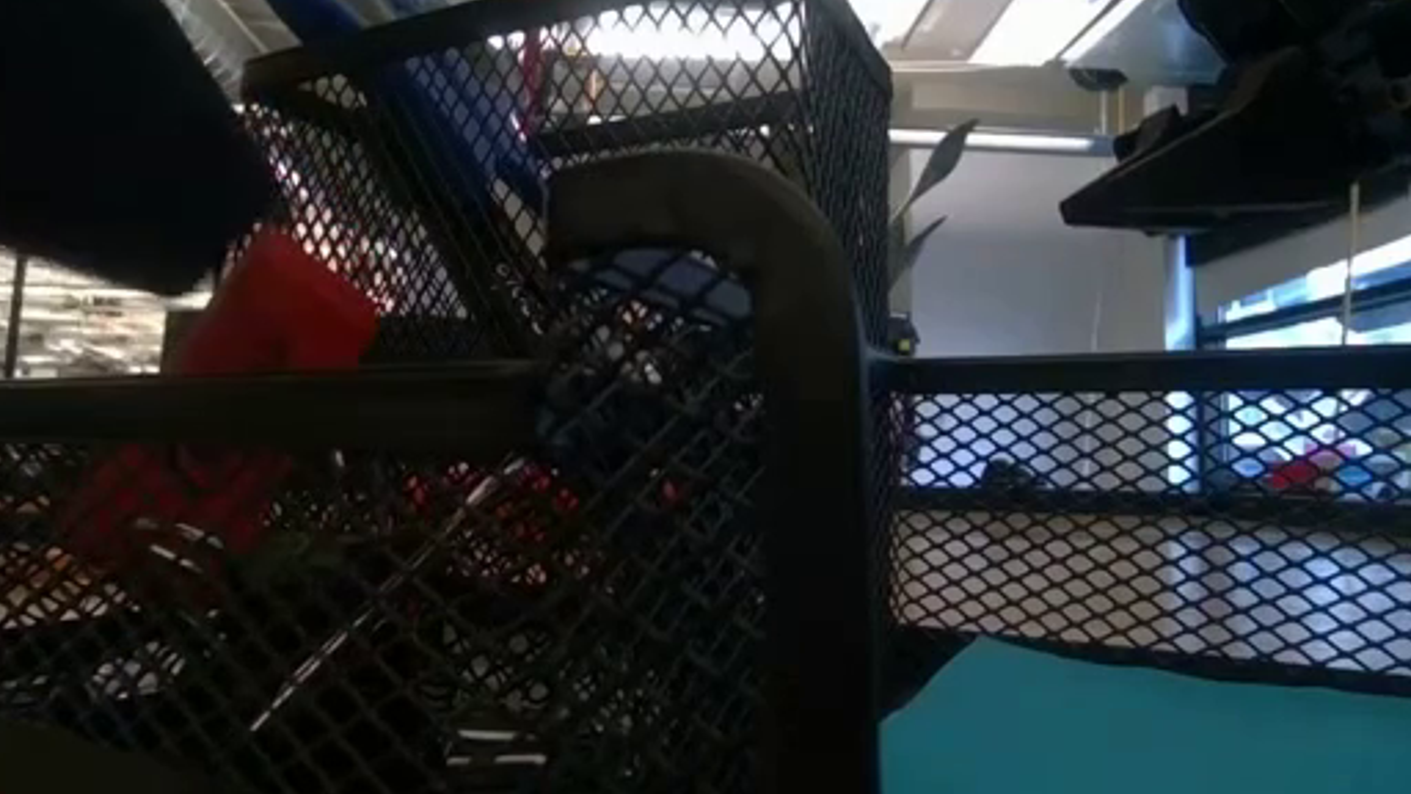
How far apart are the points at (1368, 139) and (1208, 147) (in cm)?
5.1
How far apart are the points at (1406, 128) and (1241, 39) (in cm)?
8.9
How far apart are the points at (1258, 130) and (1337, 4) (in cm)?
6.2
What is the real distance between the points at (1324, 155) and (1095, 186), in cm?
8.4
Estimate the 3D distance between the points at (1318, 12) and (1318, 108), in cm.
5.9
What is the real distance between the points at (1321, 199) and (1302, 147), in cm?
2.1
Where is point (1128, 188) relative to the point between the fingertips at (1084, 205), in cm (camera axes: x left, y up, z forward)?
-0.7, 0.3, -2.2
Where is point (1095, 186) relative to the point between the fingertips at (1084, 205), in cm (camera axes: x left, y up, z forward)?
-1.3, 1.2, 1.8
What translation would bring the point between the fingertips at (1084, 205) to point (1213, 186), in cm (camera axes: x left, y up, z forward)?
-3.6, 0.2, -2.9
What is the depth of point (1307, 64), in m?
0.324
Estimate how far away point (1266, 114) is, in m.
0.340
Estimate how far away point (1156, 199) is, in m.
0.351
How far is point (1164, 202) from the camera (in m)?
0.351
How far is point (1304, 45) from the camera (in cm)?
35.6
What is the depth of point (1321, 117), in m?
0.325
